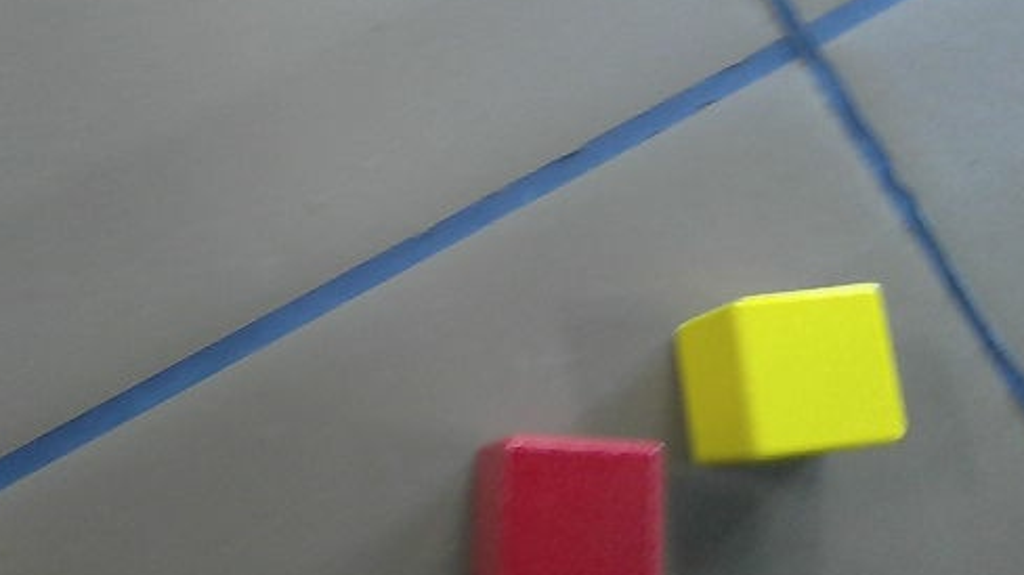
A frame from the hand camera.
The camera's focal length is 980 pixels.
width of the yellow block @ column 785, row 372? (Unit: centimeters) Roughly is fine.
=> 7cm
